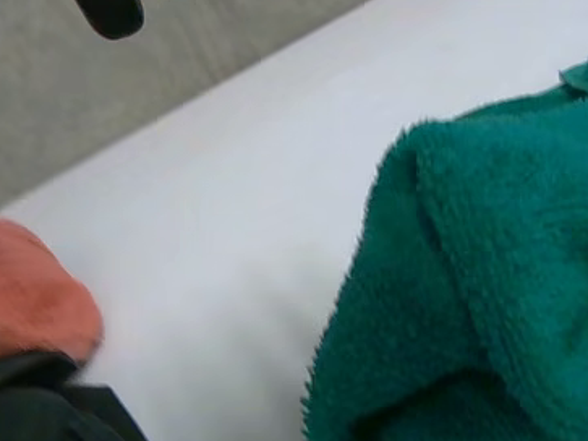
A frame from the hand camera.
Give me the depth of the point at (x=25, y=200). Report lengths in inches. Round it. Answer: 25 inches
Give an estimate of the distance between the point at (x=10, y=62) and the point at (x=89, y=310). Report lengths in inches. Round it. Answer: 13 inches
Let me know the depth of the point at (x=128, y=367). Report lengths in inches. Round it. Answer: 13 inches
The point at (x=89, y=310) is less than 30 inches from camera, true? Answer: yep
